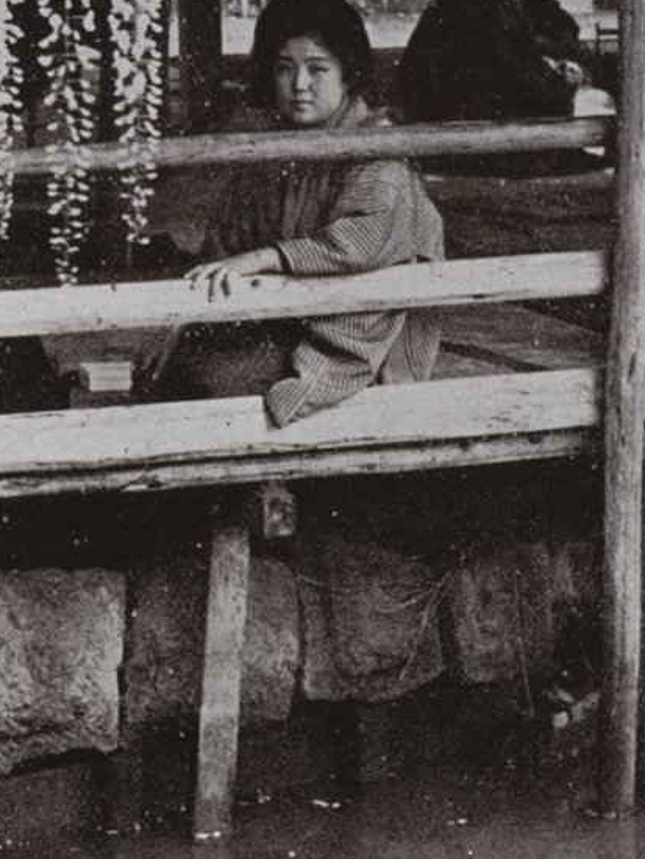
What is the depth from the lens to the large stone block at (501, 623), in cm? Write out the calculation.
Edge pixels: (501, 546), (501, 685)
Actual span across the view ~ 37.4 cm
Span in the image = 685 - 546 = 139 px
Focal length ~ 2620 px
Depth = focal length * actual span / span in the image = 2620 * 37.4 / 139 = 704.9 cm
